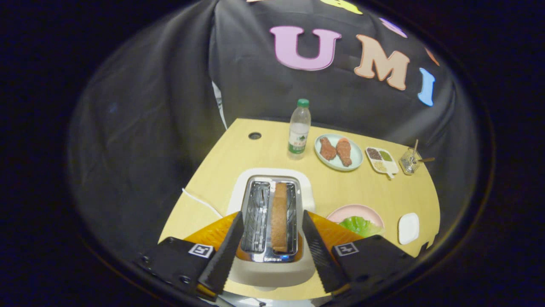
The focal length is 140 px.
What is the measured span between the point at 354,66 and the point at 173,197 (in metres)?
1.16

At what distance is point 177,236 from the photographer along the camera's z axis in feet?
0.82

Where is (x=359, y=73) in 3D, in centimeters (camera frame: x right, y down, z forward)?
(42.1, -48.8, 47.3)

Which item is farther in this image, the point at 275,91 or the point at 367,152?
the point at 275,91

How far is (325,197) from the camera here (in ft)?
1.24

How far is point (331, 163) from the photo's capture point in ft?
1.49

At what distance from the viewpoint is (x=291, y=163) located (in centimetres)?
48.7

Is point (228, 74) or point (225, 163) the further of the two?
point (228, 74)

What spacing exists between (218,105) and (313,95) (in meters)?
0.53

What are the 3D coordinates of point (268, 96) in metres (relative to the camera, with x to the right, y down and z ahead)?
(-0.037, -0.384, 0.676)

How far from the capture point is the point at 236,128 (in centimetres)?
67.0

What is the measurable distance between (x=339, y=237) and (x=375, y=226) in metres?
0.33

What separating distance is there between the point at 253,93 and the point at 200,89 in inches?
11.09

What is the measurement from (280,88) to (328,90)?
0.25 metres

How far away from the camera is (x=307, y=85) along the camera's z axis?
60.2 cm

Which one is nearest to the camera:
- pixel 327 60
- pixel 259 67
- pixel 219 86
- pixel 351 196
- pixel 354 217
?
pixel 354 217

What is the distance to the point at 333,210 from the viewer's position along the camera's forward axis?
0.34 m

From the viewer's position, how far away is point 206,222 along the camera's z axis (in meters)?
0.30

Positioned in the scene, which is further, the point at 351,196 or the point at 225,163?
the point at 225,163

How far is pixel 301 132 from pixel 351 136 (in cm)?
40.1

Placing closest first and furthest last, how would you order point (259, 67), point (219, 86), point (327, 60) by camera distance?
point (327, 60), point (259, 67), point (219, 86)

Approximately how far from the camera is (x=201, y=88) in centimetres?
53.1

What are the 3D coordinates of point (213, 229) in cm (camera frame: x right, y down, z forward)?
(-5.2, 6.8, 9.5)
